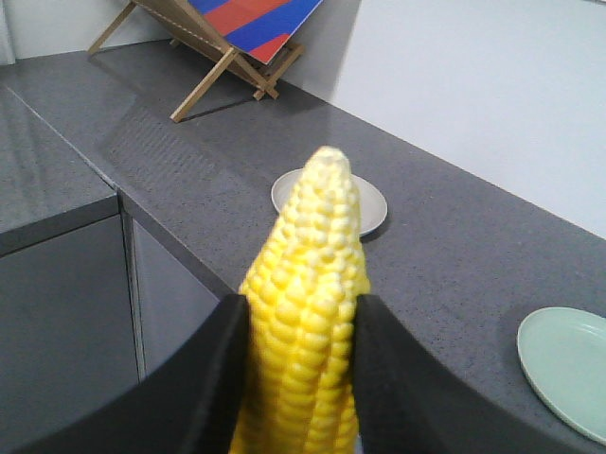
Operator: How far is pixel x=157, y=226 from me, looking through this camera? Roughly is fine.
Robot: 771 millimeters
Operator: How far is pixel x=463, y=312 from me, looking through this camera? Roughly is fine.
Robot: 678 millimeters
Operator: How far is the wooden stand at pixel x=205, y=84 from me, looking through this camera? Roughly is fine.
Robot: 1056 millimeters
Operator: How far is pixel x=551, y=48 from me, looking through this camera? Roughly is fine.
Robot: 823 millimeters
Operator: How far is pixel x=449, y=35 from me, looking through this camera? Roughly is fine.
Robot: 951 millimeters
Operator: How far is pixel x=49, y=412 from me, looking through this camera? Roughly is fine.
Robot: 996 millimeters
